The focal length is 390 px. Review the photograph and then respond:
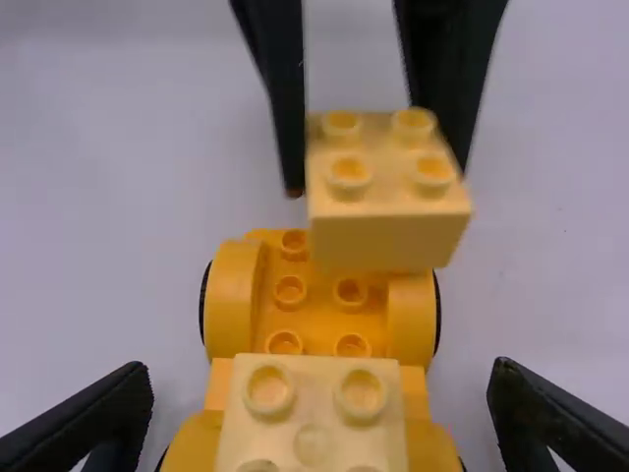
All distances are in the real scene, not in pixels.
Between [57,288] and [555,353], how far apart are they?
163 mm

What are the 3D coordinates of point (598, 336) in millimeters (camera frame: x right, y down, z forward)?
(88, 30, 118)

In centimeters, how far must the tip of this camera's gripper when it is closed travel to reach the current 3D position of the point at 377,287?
2.8

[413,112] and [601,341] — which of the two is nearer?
[413,112]

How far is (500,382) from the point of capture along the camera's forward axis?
8.8cm

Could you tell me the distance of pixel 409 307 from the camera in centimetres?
9.0

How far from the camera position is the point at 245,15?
0.363 feet

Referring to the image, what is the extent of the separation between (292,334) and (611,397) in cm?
9.3

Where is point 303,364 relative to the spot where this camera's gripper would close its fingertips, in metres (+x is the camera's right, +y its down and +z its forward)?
(-0.003, -0.012, -0.024)

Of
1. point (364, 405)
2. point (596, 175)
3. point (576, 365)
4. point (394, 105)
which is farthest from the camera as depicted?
point (394, 105)

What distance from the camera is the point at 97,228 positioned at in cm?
14.8

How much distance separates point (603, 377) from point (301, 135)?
0.362ft

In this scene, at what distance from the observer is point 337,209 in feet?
0.248

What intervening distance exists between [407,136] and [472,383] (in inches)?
2.87

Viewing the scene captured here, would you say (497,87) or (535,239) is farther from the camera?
(497,87)

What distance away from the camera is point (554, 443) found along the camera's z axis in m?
0.069

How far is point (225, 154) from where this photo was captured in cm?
17.5

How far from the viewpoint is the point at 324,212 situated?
7.5 centimetres

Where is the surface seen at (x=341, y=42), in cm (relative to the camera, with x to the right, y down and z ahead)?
(1.6, -12.6, 24.4)

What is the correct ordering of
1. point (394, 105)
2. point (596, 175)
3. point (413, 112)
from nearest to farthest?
point (413, 112) → point (596, 175) → point (394, 105)

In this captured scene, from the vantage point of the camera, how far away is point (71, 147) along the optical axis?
179 mm

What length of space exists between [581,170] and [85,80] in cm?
26.0

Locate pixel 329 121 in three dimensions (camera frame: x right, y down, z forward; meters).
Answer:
(0.003, -0.028, 0.090)

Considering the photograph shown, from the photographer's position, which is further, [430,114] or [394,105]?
[394,105]

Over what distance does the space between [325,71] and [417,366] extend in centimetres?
18.4

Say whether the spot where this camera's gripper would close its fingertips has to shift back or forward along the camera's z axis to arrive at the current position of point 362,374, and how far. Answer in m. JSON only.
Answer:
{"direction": "back", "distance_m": 0.027}

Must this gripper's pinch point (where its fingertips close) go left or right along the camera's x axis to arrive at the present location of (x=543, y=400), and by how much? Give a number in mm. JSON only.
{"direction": "right", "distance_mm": 42}
